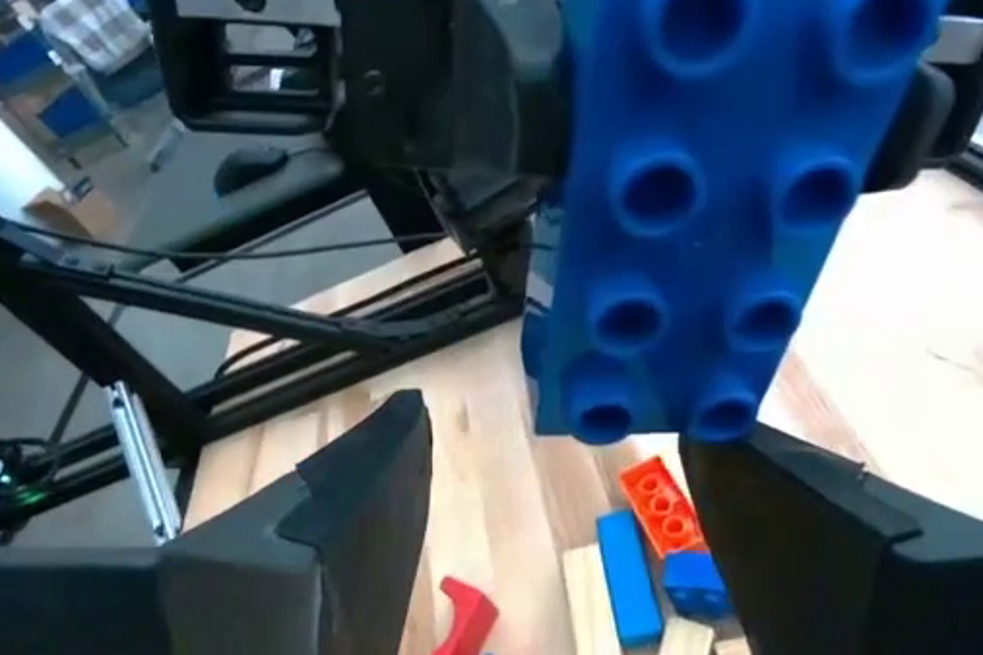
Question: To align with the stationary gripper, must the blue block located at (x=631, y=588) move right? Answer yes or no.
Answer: no

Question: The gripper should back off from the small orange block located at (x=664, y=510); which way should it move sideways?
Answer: left

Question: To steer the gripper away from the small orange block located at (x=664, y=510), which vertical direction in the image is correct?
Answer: up

